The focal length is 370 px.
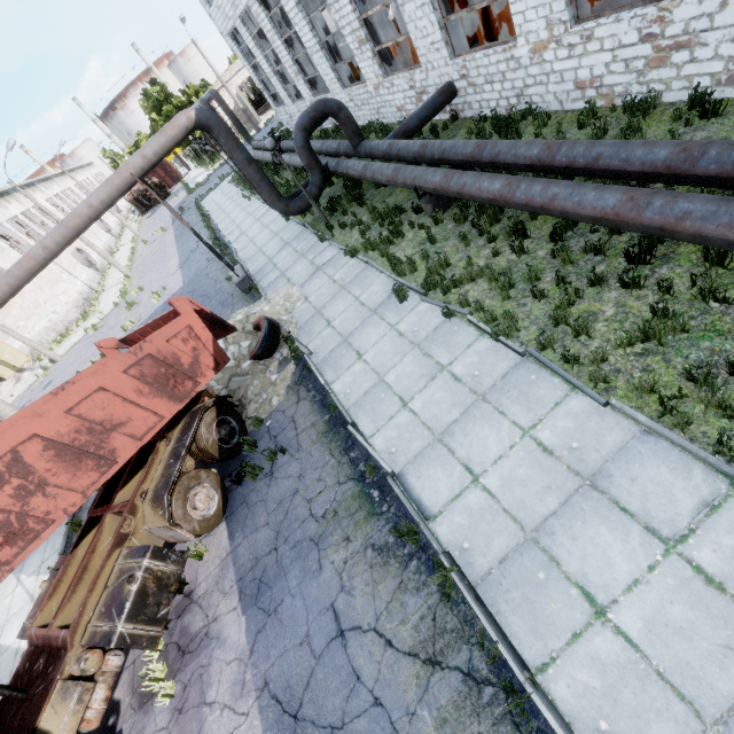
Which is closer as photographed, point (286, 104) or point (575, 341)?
point (575, 341)

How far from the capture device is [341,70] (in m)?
18.8

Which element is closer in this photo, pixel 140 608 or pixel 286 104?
pixel 140 608

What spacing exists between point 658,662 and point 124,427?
25.4 ft

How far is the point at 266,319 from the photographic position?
10.2 metres

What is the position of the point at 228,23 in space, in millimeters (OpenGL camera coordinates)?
(-9114, 22653, -24203)

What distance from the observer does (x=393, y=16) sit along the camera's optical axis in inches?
1193

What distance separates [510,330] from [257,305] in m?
9.37

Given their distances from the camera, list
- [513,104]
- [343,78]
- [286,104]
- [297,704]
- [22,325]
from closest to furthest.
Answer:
[297,704]
[513,104]
[343,78]
[286,104]
[22,325]

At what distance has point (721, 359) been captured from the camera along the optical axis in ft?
15.2

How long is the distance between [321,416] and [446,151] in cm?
750

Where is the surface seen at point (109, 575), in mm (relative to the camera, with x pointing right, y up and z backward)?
(-4390, -3549, -6258)

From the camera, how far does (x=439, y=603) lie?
186 inches

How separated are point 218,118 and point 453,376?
11.2 m

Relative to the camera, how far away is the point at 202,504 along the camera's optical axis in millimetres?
7387

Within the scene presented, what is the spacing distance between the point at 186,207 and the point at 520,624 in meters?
42.5

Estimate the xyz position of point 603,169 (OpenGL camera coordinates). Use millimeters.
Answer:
(4028, 3365, -6242)

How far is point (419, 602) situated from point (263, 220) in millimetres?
19020

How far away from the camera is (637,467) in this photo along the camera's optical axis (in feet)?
14.5

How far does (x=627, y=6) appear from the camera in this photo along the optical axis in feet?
24.4

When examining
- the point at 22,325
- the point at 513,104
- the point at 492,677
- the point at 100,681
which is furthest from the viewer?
the point at 22,325

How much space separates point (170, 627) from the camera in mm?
6844

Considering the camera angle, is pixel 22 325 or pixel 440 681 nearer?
pixel 440 681
